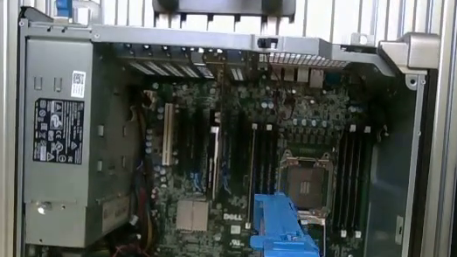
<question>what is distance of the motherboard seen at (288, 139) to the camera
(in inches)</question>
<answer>Around 19.6 in.</answer>
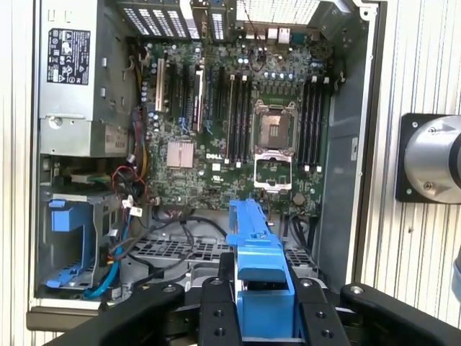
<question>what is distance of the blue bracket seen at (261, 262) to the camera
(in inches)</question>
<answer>Around 4.5 in.</answer>
